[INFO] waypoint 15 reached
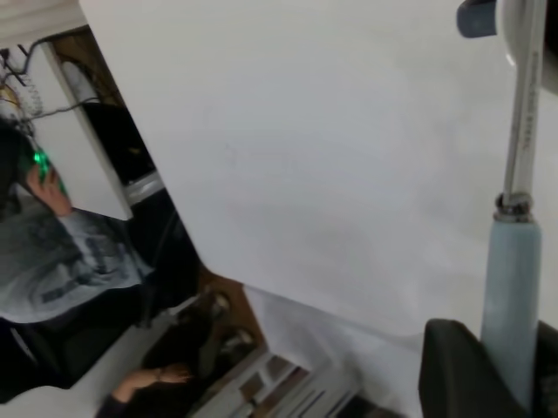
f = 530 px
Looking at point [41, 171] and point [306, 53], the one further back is point [41, 171].
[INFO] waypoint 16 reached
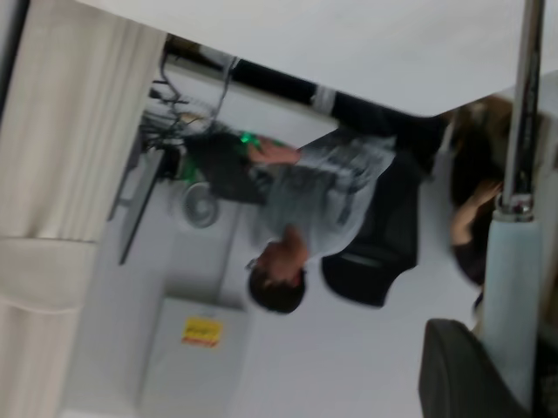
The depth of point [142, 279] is 10.9 feet.
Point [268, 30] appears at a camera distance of 2.1 feet.
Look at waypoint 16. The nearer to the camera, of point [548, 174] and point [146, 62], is point [146, 62].
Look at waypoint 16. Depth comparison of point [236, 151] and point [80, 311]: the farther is point [236, 151].
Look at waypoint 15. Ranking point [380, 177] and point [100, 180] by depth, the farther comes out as point [100, 180].
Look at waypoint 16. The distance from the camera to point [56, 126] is 2.4 feet.
